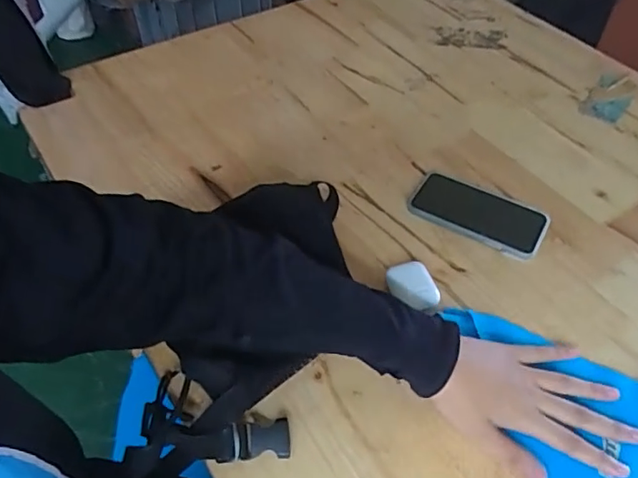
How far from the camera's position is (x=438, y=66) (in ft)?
2.640

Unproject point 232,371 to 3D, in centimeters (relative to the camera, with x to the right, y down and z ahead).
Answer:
(-7.1, 10.9, 44.2)

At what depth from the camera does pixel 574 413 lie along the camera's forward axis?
445 millimetres

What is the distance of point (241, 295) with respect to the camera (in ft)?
1.313

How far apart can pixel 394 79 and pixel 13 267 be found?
0.617m

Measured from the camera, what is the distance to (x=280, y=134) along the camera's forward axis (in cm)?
69.9

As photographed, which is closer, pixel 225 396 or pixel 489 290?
pixel 225 396

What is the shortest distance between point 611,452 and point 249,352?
0.303 meters

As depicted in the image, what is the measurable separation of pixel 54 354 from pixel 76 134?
0.410 metres

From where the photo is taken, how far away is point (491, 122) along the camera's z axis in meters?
0.721

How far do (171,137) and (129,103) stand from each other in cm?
9.7

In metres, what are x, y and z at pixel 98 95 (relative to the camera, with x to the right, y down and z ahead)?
(-0.300, -0.195, 0.734)

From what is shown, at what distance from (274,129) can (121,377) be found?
0.895m

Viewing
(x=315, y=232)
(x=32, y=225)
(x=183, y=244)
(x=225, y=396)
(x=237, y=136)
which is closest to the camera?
(x=32, y=225)

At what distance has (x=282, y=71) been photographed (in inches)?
30.82

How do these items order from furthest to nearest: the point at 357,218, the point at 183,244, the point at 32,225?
the point at 357,218, the point at 183,244, the point at 32,225

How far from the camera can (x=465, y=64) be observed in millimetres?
813

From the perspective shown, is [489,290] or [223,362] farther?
[489,290]

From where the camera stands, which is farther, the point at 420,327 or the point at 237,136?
the point at 237,136

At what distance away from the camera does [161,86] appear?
0.744m

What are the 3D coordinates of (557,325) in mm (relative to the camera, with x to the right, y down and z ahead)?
(231, 84, 522)

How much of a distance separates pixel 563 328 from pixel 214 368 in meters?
0.332

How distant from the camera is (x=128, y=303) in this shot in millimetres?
379
